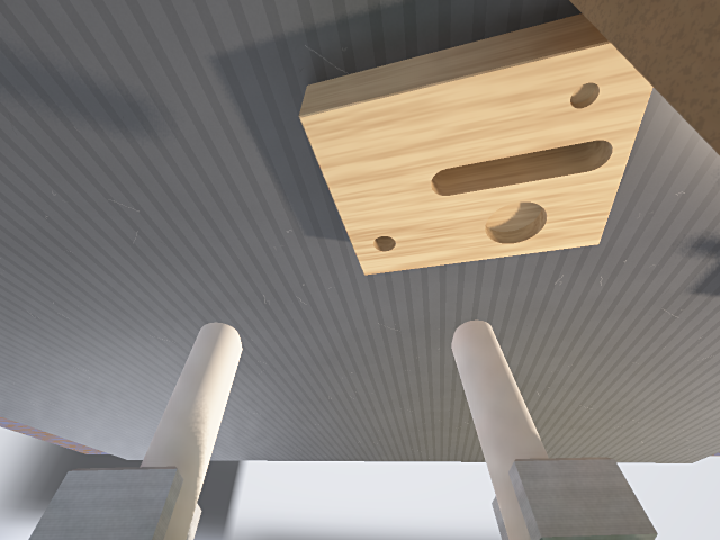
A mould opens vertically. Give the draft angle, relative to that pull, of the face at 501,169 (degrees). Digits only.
0
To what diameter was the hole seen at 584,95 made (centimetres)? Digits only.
0.8
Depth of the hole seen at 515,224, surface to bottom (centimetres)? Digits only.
0.8
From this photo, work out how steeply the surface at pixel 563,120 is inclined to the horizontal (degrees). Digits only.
0
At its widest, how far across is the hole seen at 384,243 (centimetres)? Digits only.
1.1
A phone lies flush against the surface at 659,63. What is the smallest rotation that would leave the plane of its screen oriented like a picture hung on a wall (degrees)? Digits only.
0
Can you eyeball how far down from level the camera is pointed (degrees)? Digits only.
38
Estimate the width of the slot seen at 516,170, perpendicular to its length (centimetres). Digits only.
1.4
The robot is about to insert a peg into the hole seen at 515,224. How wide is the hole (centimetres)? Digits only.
2.6
